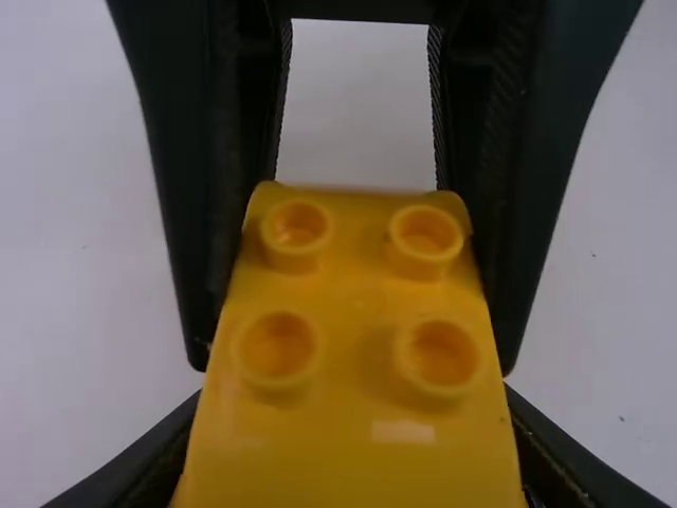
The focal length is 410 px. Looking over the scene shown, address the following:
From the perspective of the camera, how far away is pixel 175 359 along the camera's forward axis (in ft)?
0.360

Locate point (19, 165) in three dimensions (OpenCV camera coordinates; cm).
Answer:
(-12.7, -3.6, 15.9)

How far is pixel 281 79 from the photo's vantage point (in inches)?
3.51

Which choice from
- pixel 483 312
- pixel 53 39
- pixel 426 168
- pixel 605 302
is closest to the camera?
pixel 483 312

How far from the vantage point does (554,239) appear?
5.15 inches

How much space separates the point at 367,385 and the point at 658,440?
0.285ft

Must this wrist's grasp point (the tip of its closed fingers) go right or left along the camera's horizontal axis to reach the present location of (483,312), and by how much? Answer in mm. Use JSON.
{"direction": "right", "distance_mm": 18}

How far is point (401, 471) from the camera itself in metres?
0.047

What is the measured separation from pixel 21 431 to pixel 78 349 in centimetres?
2.2

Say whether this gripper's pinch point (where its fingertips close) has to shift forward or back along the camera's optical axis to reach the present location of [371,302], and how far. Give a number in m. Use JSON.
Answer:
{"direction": "back", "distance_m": 0.038}

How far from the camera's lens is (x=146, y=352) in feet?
0.364

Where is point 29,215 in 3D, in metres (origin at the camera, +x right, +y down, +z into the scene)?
(-0.111, -0.015, 0.143)

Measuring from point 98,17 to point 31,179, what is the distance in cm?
14.0

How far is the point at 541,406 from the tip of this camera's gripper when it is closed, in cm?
4.7

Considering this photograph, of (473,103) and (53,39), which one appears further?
(53,39)

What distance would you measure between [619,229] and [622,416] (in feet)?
0.206

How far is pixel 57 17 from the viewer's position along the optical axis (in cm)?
23.7

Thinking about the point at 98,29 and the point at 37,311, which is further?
the point at 98,29

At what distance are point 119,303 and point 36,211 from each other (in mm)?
57

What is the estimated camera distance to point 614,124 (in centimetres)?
16.6

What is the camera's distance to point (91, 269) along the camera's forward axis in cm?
12.8

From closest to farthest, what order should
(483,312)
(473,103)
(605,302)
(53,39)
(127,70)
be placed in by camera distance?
(483,312)
(473,103)
(605,302)
(127,70)
(53,39)

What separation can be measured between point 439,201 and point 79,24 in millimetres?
264

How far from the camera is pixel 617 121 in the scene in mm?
167

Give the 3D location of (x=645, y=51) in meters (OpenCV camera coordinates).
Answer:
(0.145, -0.101, 0.199)

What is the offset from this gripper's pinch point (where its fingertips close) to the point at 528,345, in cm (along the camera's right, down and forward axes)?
(4.8, -1.1, 1.5)

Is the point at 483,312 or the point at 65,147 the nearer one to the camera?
the point at 483,312
